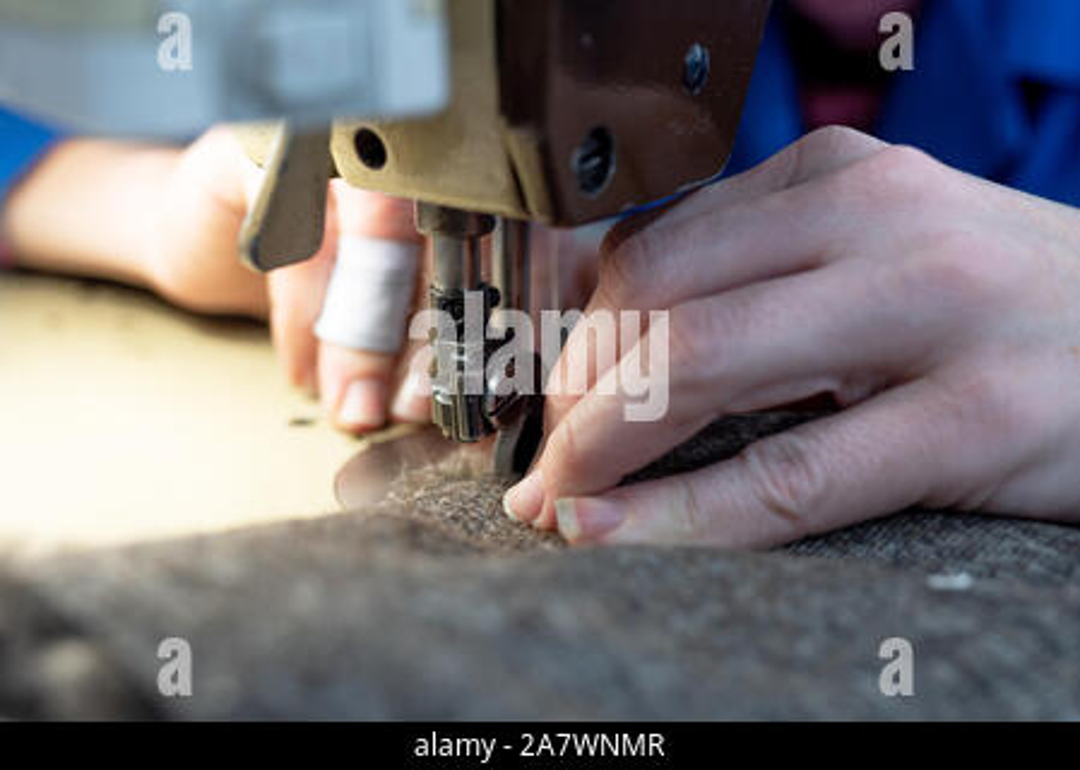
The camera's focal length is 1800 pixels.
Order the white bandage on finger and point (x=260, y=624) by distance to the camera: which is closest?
point (x=260, y=624)
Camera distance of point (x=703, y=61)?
299 millimeters
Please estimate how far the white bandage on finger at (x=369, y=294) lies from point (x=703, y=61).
123 millimeters
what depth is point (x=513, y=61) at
267 millimeters
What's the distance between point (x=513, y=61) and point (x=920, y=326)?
84 millimeters
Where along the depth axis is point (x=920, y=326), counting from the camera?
300 millimeters
